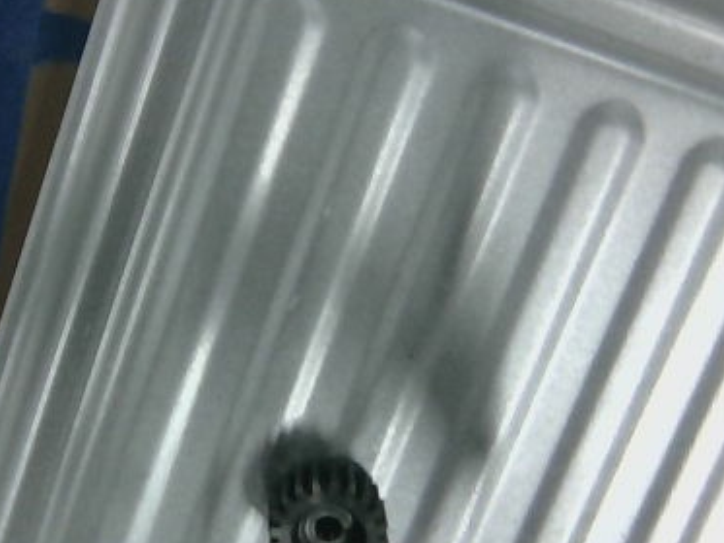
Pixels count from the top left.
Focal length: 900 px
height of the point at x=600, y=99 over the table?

0.0 in.

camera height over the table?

6.4 in.

